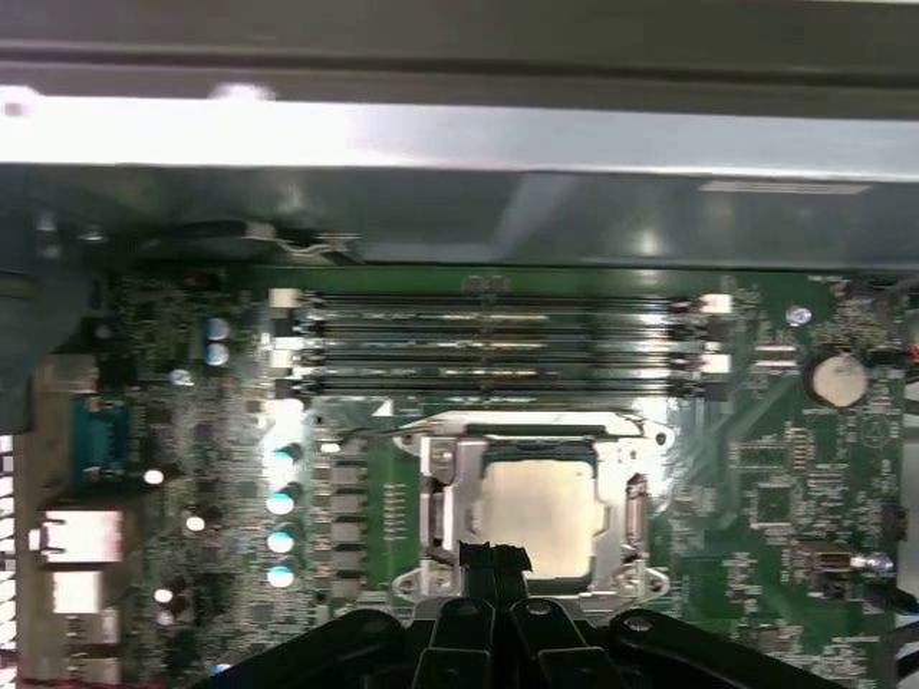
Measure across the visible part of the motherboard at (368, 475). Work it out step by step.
Actual size ≈ 30.8 cm
Opposite edges: (72, 474), (898, 479)
Size in the image = √((898 - 72)² + (479 - 474)²) = 826 px
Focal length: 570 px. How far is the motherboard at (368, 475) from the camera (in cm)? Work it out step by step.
Depth = focal length × actual size / size in the image = 570 × 30.8 / 826 = 21.3 cm
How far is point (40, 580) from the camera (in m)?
0.180
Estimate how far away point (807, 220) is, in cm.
13.4
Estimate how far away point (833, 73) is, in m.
0.060
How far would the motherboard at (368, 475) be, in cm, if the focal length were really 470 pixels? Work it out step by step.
Depth = focal length × actual size / size in the image = 470 × 30.8 / 826 = 17.5 cm
